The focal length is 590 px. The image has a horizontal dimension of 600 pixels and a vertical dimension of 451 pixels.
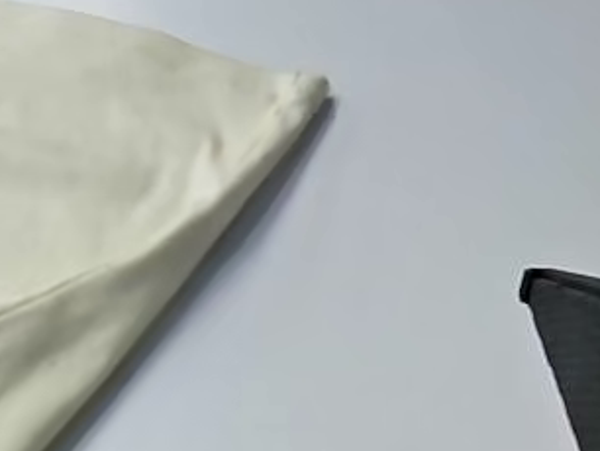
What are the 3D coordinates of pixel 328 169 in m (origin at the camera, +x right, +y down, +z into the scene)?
(0.012, -0.024, 0.257)

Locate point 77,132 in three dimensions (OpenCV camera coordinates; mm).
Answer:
(-98, -41, 255)

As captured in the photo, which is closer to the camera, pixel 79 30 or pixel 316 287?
pixel 316 287

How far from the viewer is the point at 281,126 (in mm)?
266

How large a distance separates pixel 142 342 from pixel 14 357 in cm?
4.1

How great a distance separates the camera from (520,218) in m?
0.248

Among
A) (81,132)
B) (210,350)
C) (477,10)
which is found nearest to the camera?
(210,350)

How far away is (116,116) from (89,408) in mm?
136

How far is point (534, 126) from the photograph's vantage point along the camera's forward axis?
0.933 feet

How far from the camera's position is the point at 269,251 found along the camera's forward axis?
0.745ft

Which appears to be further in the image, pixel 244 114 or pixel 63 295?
pixel 244 114

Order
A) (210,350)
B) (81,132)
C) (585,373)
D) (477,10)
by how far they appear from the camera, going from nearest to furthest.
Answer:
(585,373), (210,350), (81,132), (477,10)

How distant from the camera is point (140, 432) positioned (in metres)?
0.180

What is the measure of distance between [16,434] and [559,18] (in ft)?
1.089

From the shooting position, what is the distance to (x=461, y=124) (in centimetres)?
28.2

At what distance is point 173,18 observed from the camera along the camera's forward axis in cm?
31.5

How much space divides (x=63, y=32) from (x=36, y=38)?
0.014m

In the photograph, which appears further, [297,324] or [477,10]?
[477,10]

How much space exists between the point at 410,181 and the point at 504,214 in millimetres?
39

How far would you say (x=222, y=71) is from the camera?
0.948ft

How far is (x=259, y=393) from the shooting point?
19.2 centimetres

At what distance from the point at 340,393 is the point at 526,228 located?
105 millimetres

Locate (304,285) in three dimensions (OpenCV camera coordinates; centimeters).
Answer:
(0.2, 2.2, 21.9)
